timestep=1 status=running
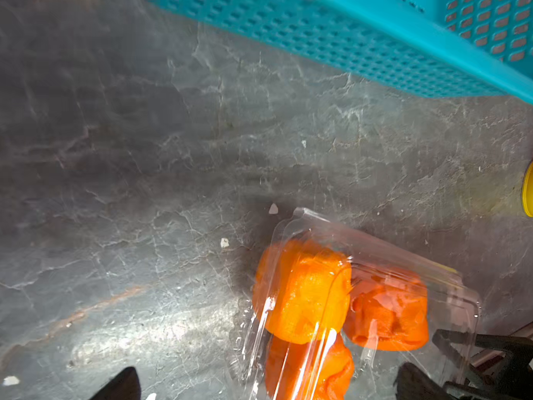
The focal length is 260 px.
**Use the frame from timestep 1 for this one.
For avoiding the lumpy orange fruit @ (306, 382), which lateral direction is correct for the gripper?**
left

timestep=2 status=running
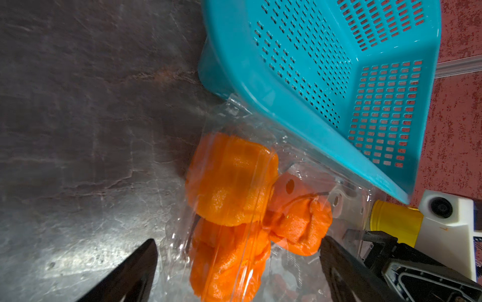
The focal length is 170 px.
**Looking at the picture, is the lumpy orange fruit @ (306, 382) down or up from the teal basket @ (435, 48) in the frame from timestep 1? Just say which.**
down

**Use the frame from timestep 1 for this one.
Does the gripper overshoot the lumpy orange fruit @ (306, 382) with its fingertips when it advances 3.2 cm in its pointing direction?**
no

